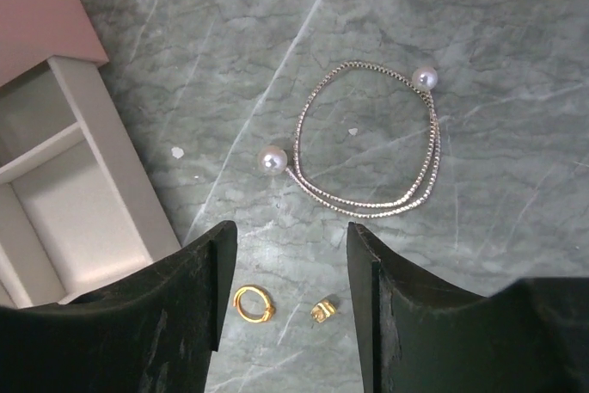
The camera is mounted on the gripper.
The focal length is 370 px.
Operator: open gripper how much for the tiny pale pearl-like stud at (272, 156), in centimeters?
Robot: 1.6 centimeters
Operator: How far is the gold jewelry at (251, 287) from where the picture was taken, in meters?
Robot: 0.215 meters.
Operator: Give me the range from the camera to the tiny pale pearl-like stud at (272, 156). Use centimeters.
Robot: That's 19.5 centimeters.
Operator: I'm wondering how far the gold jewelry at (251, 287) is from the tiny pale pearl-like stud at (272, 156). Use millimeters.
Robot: That's roughly 78 millimeters.
